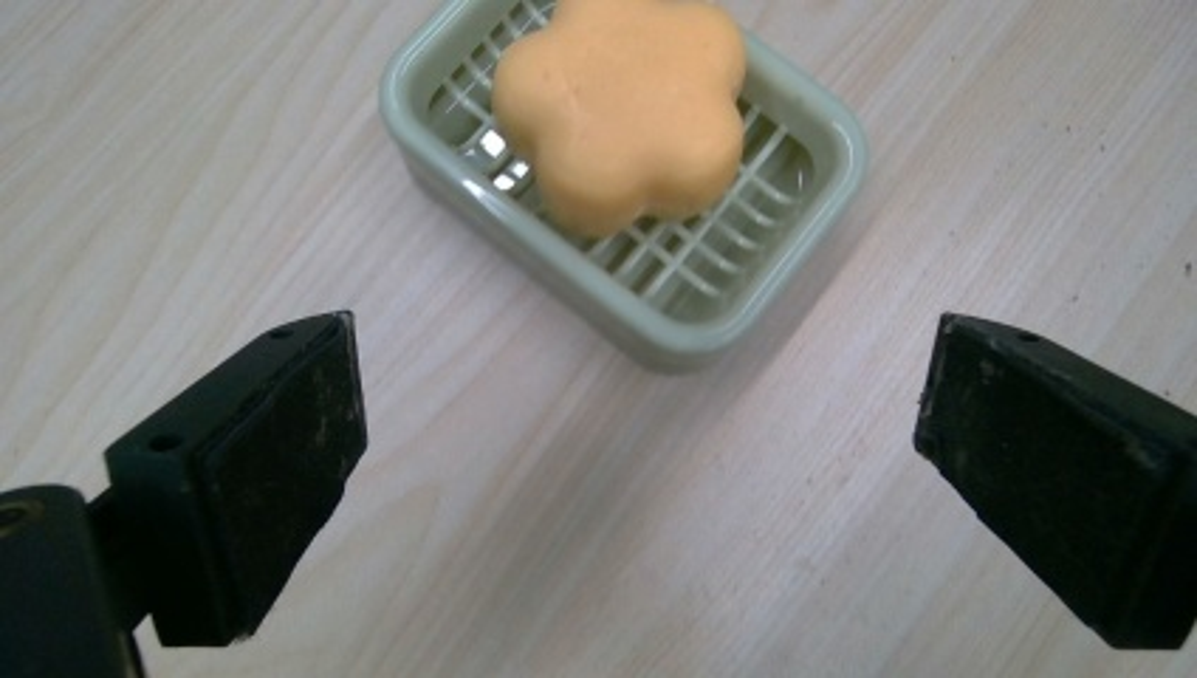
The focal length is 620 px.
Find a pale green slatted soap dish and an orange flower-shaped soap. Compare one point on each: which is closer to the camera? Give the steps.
Pale green slatted soap dish: pixel (676, 283), depth ≈ 17.8 cm
Orange flower-shaped soap: pixel (616, 83), depth ≈ 14.4 cm
Compare the depths: 14.4 < 17.8
Closer: orange flower-shaped soap
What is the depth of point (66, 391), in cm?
18.2
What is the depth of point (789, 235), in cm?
16.0
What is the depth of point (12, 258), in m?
0.19
